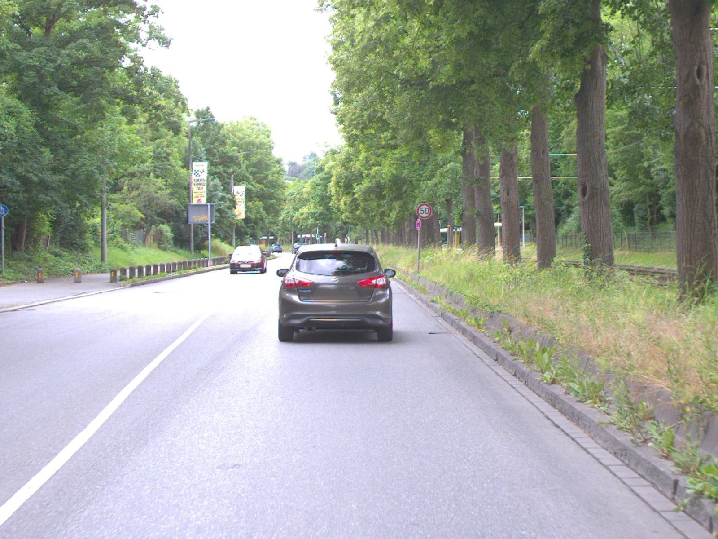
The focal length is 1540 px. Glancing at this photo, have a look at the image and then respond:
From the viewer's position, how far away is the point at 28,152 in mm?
59613

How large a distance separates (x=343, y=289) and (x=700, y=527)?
14422 millimetres

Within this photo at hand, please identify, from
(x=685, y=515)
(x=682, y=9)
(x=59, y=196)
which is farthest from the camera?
(x=59, y=196)

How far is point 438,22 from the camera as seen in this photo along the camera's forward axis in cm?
3043

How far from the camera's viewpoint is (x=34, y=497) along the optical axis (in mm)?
9289

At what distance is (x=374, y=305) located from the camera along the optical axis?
2266 cm

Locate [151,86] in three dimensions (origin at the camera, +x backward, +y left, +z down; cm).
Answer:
(-6223, 839, -737)

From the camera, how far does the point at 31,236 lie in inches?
2565

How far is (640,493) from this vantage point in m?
9.51

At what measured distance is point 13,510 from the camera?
8944mm

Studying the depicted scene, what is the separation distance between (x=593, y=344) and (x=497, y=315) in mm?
11416

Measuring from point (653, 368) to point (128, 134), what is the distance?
5723 cm

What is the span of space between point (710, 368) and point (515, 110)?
1132 inches

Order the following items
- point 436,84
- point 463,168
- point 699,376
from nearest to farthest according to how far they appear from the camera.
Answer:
point 699,376 < point 436,84 < point 463,168

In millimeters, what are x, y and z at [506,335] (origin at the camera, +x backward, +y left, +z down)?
(-21488, -2066, 917)

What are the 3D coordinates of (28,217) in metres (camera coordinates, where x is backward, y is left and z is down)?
(-58.61, 12.60, -1.98)

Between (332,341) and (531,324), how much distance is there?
151 inches

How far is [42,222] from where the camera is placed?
65.8 metres

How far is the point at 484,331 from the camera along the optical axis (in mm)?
24690

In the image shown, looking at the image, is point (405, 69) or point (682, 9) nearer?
point (682, 9)

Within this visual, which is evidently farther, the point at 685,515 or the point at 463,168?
the point at 463,168

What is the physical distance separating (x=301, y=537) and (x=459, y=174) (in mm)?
60660

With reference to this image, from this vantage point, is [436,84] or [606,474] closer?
[606,474]
